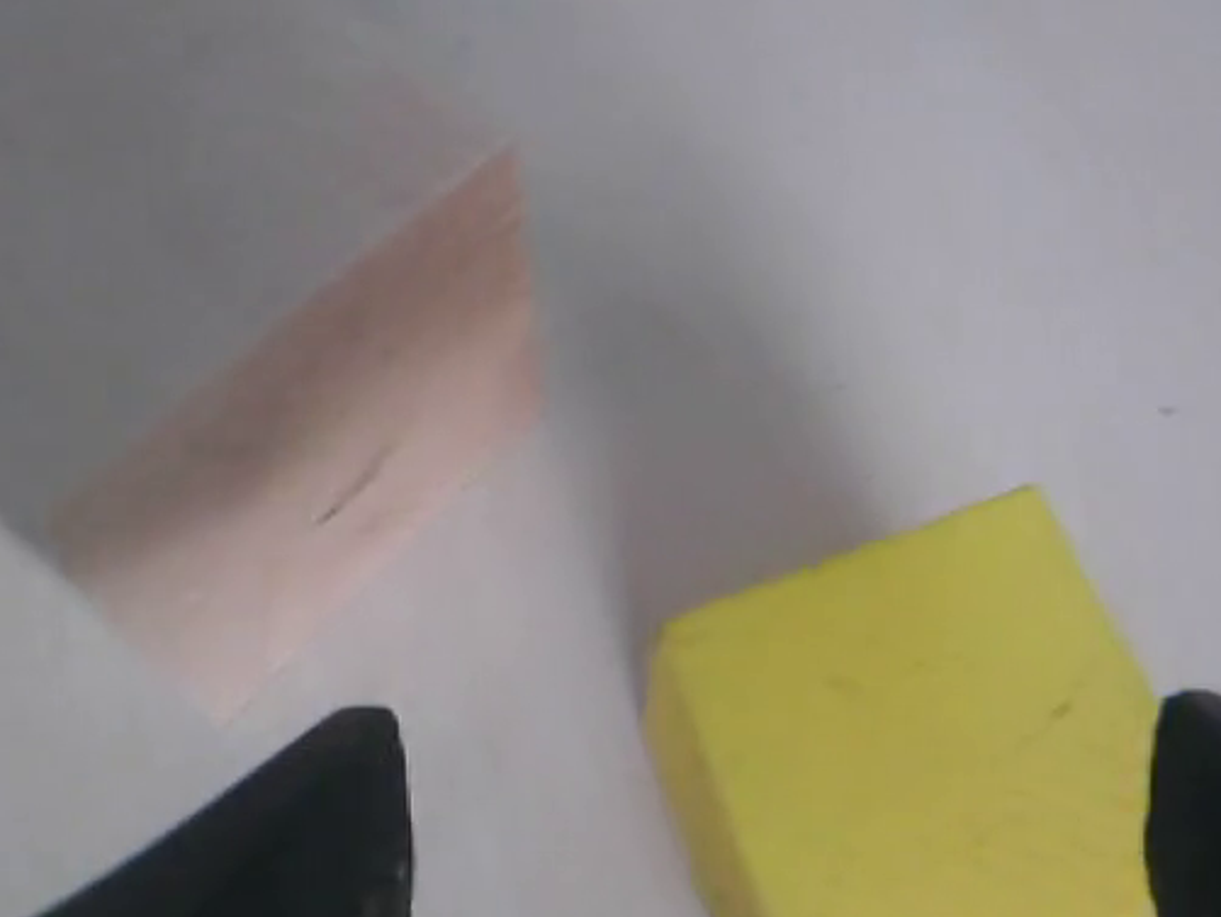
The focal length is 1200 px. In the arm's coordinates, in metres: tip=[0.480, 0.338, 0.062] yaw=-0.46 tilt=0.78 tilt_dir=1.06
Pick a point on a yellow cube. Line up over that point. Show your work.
Yellow cube: at (901, 733)
Spot straight below the gripper: (759, 828)
Offset right in the image ≈ 0.018 m
Offset up in the image ≈ 0.011 m
Image right, in the arm's axes = (cos(yaw), sin(yaw)) = (cos(-0.46), sin(-0.46)) = (0.896, -0.444)
Image up, in the arm's axes = (-sin(yaw), cos(yaw)) = (0.444, 0.896)
Move = offset right * image right + offset up * image up = 0.018 * (0.896, -0.444) + 0.011 * (0.444, 0.896) = (0.021, 0.002) m
Goal = tip + move = (0.480, 0.338) + (0.021, 0.002) = (0.501, 0.340) m
Length of the move = sqrt(0.021^2 + 0.002^2) = 0.021 m
Already lined up (within 0.02 m)? 0.021 >= 0.02, so no
